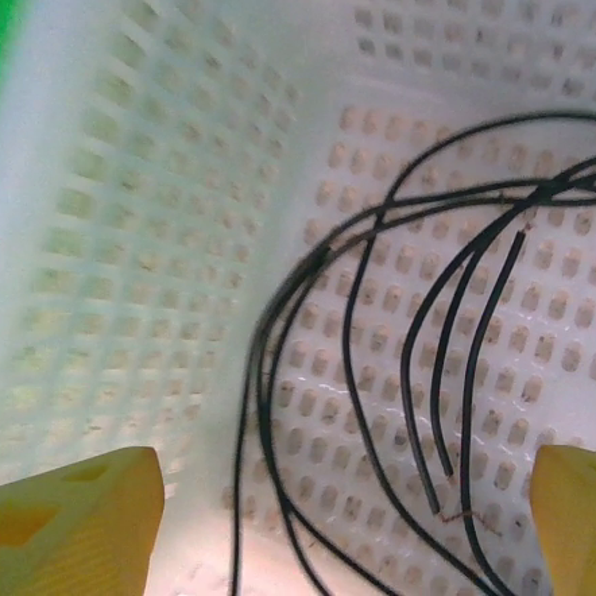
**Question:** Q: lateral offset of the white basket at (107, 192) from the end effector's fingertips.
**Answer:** left by 6cm

